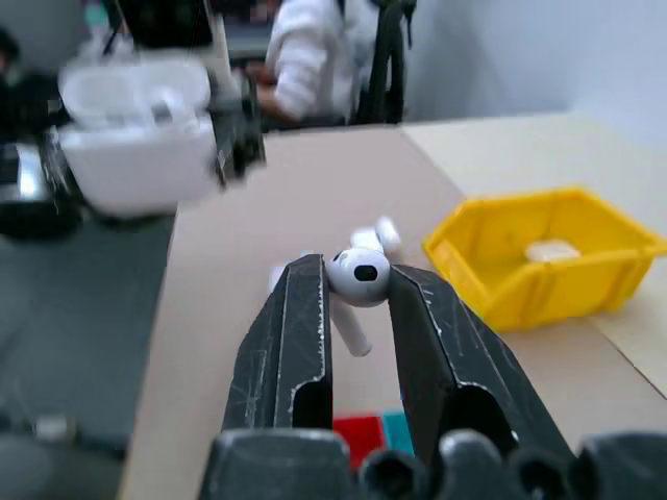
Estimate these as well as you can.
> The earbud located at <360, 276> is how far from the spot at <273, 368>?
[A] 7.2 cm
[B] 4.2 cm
B
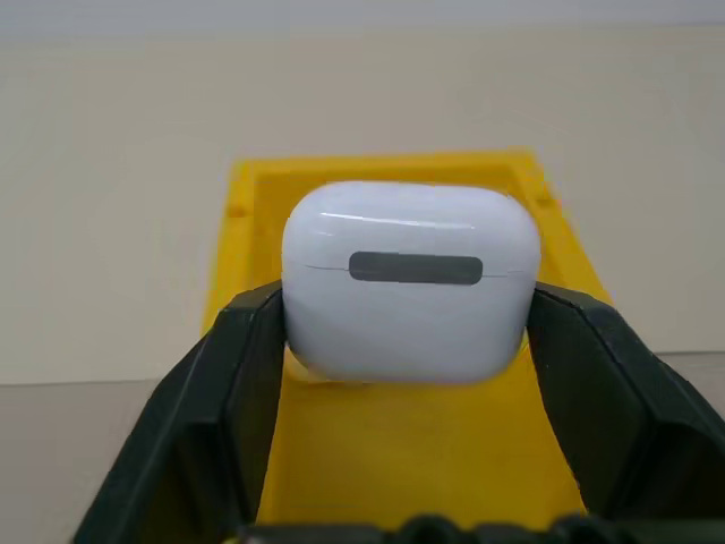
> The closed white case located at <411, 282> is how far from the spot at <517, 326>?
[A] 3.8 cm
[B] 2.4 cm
B
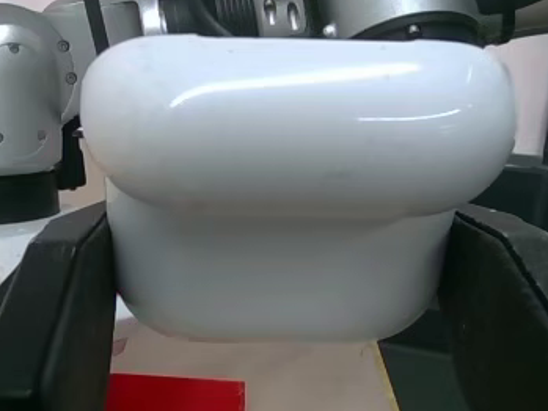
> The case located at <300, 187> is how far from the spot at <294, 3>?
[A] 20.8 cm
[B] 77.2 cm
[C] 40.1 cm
A
